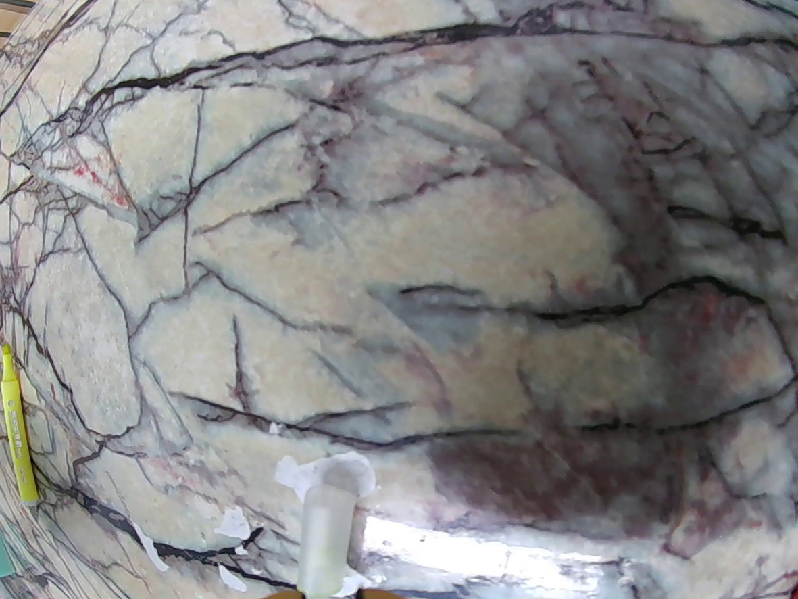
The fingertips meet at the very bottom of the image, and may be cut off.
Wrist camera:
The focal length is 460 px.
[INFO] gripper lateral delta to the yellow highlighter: left by 23.1 cm
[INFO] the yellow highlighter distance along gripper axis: 15.1 cm
